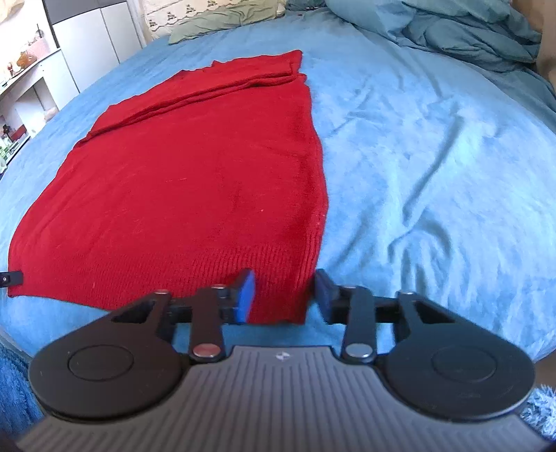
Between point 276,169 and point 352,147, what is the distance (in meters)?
0.084

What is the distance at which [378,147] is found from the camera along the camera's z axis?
250 millimetres

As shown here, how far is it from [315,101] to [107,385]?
15.02 inches

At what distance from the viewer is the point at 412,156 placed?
0.764 ft

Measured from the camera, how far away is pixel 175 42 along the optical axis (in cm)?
106.8

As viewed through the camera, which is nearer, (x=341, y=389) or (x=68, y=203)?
(x=341, y=389)

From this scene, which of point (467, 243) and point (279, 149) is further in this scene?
point (279, 149)

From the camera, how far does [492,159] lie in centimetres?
21.2

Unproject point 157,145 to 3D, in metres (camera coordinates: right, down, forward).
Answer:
(-0.170, -0.109, 0.316)

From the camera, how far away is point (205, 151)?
0.283 m

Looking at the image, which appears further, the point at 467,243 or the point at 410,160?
the point at 410,160

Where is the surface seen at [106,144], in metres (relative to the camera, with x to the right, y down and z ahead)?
(-0.308, -0.141, 0.363)

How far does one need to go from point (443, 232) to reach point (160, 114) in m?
0.445

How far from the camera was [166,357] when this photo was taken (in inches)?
2.09

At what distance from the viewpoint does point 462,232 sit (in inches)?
6.62

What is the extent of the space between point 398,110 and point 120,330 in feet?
1.193

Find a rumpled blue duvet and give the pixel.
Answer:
(468, 31)

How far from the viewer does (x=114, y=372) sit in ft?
0.144
